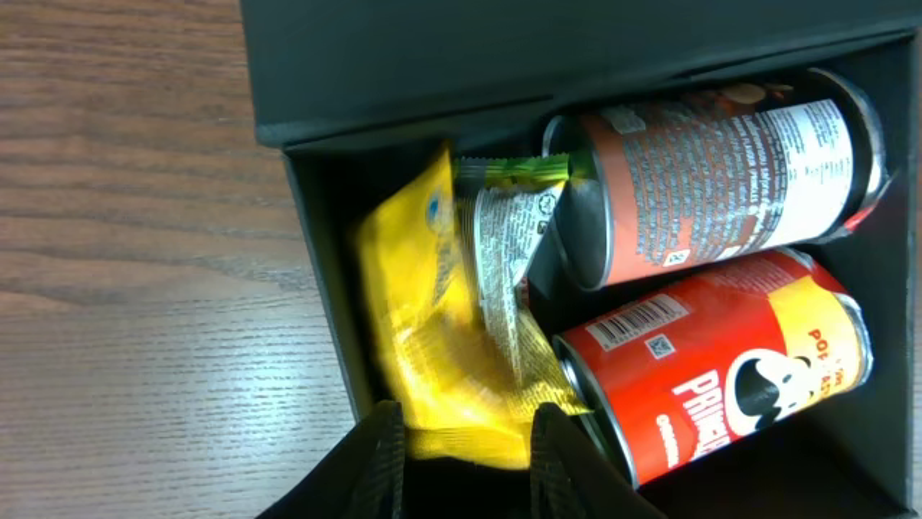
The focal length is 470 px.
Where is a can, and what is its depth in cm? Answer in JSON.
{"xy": [738, 346], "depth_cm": 16.7}
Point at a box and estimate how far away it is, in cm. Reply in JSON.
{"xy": [392, 77], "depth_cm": 12.3}
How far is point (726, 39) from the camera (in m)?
0.136
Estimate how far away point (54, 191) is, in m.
0.186
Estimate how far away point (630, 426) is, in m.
0.165
